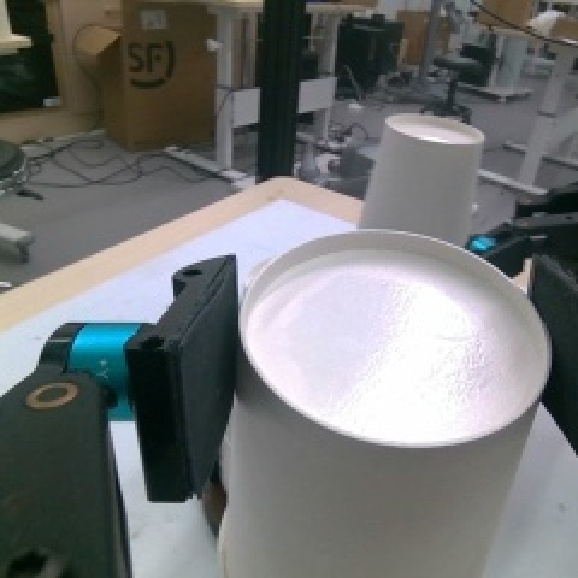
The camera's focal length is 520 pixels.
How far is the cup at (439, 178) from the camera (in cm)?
28.3
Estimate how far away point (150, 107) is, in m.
2.465
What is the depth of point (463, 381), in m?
0.089
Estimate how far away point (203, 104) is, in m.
2.617
